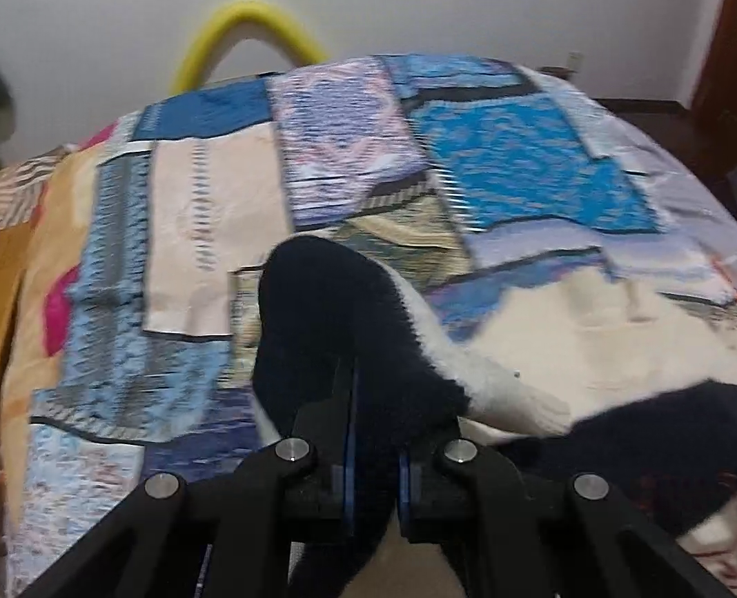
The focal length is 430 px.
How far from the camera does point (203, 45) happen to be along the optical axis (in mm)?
1043

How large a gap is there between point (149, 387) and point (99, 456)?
0.268ft

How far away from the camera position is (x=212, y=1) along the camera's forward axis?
96.0cm

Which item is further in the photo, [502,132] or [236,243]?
[502,132]

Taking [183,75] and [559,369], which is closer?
[559,369]

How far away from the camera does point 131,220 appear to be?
0.429m

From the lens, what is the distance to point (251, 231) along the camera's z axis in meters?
0.445

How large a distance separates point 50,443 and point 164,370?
0.130 m

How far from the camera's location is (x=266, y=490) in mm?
69

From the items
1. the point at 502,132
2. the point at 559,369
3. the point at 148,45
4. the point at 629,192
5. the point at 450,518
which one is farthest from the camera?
the point at 148,45

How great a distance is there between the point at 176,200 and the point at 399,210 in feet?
0.850

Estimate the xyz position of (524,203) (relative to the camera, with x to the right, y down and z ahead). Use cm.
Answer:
(14.9, -8.9, 37.8)

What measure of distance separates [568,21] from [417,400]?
178.1cm

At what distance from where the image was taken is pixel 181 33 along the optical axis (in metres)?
1.004

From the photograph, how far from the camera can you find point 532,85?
539 millimetres

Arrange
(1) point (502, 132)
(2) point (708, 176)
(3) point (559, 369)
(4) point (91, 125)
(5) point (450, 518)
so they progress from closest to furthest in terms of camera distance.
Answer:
(5) point (450, 518) < (3) point (559, 369) < (1) point (502, 132) < (4) point (91, 125) < (2) point (708, 176)

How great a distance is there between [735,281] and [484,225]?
39.0cm

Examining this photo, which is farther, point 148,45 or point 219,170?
point 148,45

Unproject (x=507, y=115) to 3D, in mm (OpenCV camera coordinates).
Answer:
(188, -245, 513)

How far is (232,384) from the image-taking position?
0.315 metres

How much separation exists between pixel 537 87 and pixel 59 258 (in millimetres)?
683

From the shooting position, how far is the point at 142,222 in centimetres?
43.3

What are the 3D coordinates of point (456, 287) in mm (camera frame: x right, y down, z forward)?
(69, -9, 330)
